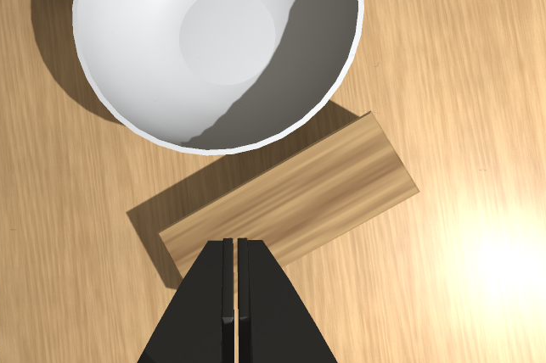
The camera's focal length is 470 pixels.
side offset from the fingertips to the block located at (x=301, y=198) (centimetres; count right as positive): 3.8
nearer jaws the bowl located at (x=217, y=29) vs point (x=404, y=169): point (x=404, y=169)
depth of point (x=462, y=31) (centimetres): 29.9
